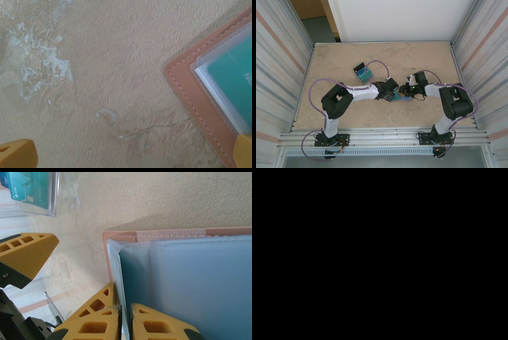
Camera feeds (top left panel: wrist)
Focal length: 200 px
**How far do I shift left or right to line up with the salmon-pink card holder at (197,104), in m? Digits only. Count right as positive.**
+0.033

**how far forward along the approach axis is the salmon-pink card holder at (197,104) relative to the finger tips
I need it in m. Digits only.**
0.015

